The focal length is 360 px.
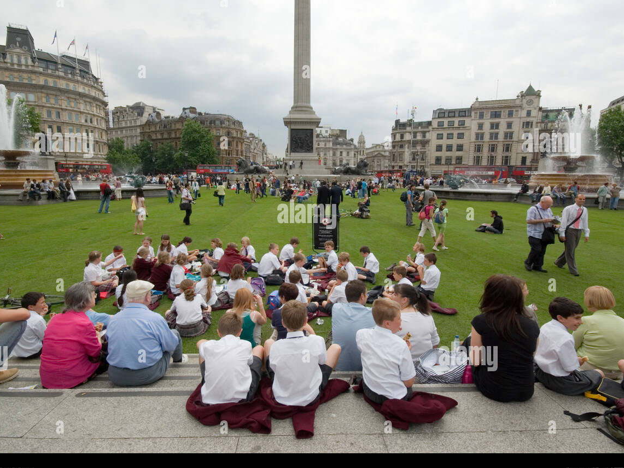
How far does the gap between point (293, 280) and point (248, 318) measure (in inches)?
71.5

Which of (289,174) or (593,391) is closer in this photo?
(593,391)

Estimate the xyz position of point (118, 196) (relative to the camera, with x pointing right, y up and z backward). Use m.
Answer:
(-16.56, 3.24, -30.58)

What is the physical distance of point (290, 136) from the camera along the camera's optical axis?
148 feet

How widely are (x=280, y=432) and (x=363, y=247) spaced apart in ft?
22.9

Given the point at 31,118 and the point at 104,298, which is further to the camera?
the point at 31,118

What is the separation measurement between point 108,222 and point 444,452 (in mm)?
19901

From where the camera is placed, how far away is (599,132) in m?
63.2

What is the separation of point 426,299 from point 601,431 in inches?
95.5

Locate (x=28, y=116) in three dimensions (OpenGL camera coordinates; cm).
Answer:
(-4302, 1775, -5421)

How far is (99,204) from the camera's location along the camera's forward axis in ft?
84.4

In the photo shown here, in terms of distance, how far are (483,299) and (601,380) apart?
1761 millimetres

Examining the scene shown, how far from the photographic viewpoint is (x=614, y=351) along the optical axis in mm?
4863

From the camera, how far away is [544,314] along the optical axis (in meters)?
7.88

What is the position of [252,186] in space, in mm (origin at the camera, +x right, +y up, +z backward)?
(-5160, 4118, -31064)

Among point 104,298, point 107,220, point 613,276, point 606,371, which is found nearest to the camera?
point 606,371

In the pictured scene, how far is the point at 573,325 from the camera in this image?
443 cm

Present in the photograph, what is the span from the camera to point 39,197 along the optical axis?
2673 centimetres

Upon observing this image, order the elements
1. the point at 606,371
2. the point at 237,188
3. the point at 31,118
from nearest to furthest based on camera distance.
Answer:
the point at 606,371
the point at 237,188
the point at 31,118

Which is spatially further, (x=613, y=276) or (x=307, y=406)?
(x=613, y=276)

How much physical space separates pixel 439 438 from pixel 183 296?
514cm

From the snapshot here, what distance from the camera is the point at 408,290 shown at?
5.45 m

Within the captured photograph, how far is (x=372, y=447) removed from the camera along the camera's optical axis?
3317 millimetres
